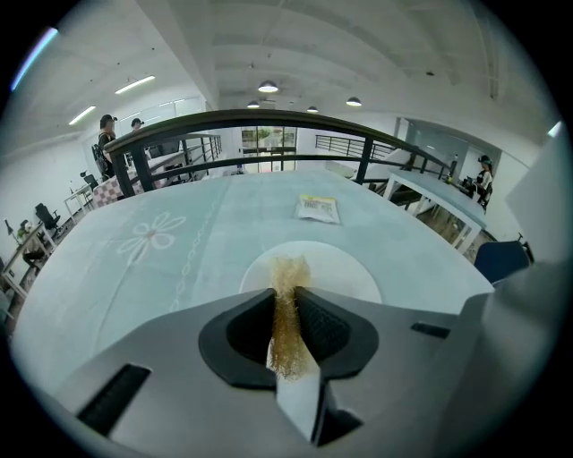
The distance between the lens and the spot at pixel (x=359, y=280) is 14 centimeters.
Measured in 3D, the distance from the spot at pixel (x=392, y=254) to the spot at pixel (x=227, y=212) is 31 centimeters.
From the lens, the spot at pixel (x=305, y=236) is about 21 centimeters away.
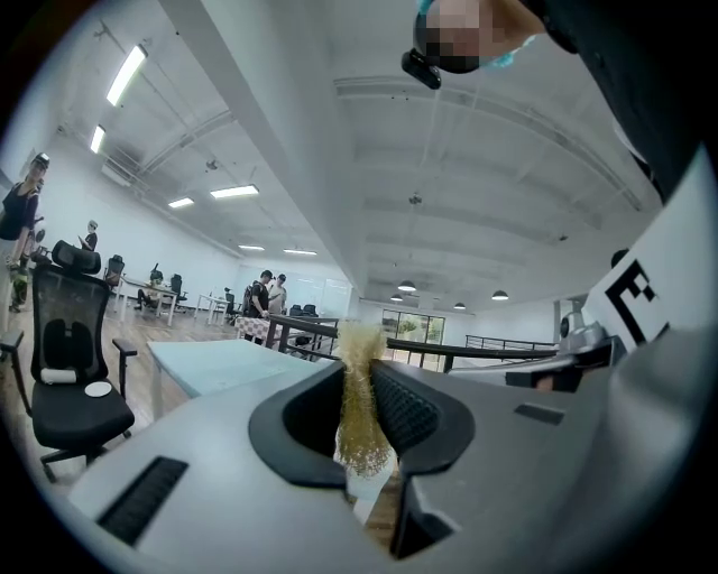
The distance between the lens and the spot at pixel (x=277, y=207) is 380 centimeters.
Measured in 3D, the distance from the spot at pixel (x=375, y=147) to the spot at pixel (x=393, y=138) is 31 centimeters.
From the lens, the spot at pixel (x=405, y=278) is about 607 centimeters away.
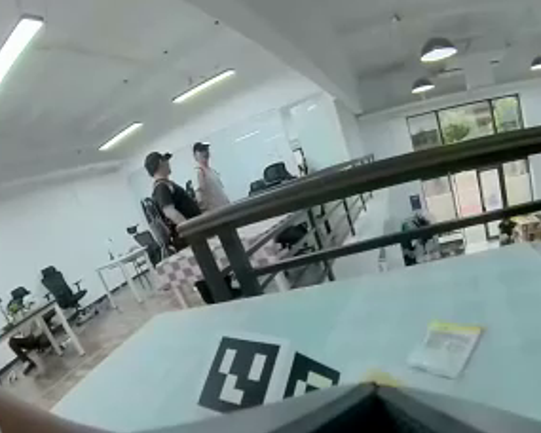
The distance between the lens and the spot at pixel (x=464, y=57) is 441 centimeters.
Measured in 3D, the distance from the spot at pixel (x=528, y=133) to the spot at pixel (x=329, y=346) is 74 centimeters.
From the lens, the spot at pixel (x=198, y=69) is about 470 centimeters away.
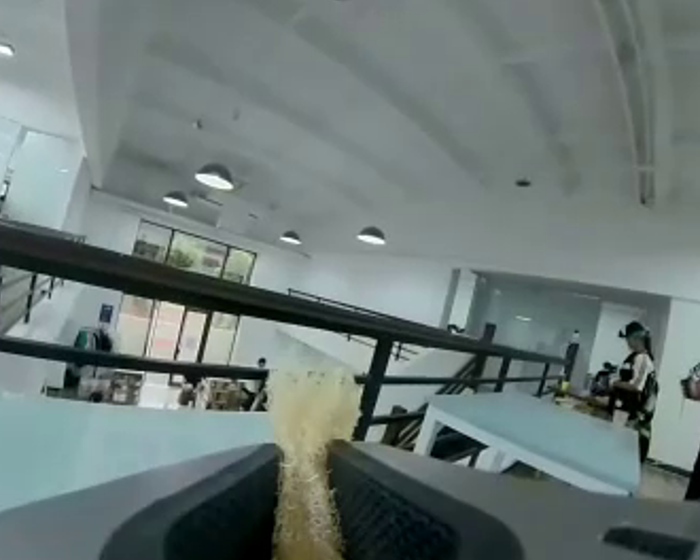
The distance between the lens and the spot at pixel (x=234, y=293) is 73 centimeters.
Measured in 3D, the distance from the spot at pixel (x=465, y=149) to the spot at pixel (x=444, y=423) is 425 centimeters.
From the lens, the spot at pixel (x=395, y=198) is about 637 centimeters away.
